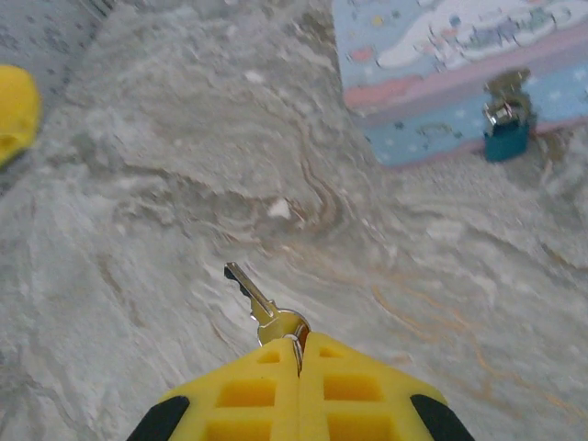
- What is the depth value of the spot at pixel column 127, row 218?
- 40 centimetres, roughly.
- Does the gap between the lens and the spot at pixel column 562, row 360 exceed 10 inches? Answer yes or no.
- No
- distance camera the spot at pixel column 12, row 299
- Depth: 44 centimetres.
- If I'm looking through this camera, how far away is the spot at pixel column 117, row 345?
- Depth: 33 centimetres.
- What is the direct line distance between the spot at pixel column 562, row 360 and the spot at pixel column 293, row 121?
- About 27 centimetres apart.
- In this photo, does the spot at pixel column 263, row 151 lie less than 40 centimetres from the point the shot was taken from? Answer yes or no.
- Yes
